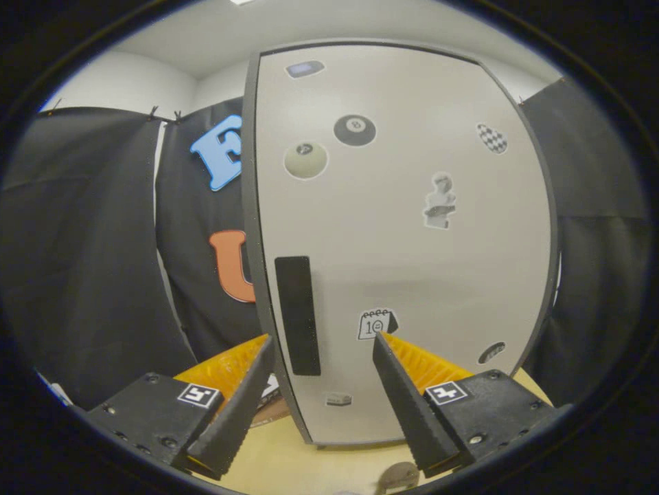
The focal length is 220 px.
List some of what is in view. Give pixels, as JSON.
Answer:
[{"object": "tall pale grey shoe cabinet", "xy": [406, 227]}, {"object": "black vertical handle strip", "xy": [296, 315]}, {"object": "light wooden tabletop", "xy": [296, 461]}]

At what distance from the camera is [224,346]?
0.805 m

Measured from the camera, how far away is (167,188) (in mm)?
761

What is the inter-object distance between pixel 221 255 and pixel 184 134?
2.385 ft

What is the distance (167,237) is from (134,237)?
164 millimetres

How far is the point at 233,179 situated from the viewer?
756mm

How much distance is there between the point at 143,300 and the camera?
2.092 feet

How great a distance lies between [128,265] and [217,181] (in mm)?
542

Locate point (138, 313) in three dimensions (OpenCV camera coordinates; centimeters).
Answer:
(-76.5, 30.7, 59.3)

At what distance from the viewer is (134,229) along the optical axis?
2.079 ft

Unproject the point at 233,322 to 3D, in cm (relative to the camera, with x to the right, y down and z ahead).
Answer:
(-38.1, 34.8, 78.2)

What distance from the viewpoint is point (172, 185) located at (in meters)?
0.762

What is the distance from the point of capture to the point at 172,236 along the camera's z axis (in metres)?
0.772

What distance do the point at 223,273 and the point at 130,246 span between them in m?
0.439

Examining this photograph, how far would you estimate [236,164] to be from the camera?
754 mm
